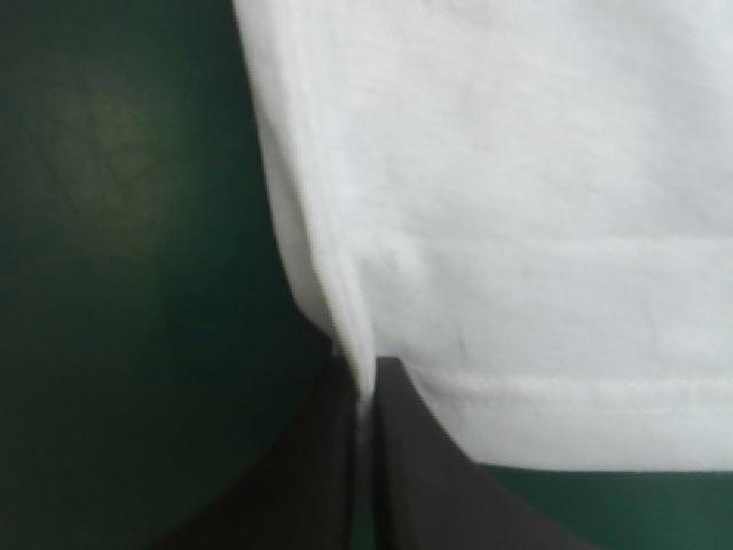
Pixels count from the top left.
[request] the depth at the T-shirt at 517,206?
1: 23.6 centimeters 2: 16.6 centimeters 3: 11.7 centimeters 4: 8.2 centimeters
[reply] 3
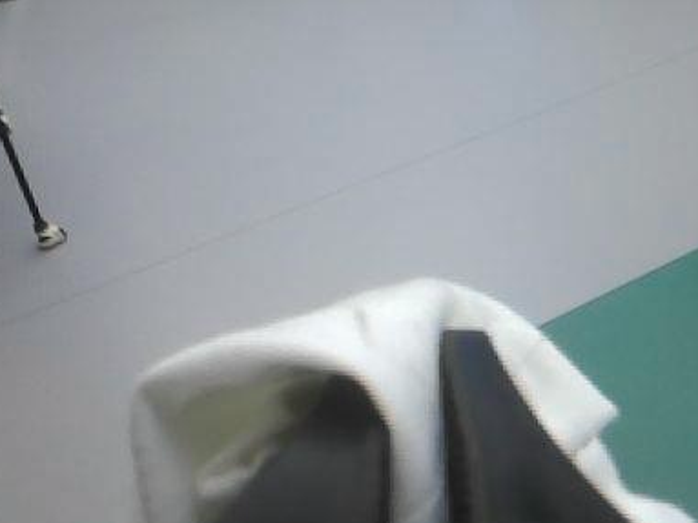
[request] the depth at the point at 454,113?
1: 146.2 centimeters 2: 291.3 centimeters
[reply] 2
